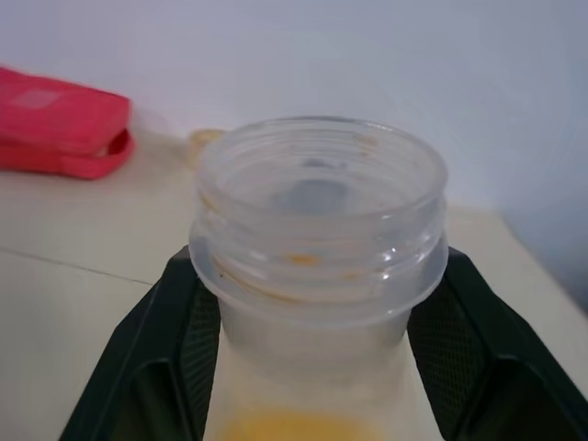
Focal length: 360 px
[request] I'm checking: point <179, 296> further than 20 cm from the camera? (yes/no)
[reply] No.
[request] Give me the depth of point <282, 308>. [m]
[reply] It's about 0.062 m away.
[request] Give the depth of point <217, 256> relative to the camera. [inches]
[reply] It's 2.7 in away.
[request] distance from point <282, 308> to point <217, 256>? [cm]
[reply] My estimate is 1.6 cm.
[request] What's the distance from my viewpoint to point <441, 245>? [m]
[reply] Looks like 0.070 m.
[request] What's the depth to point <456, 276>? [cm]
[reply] Looks like 7.0 cm.
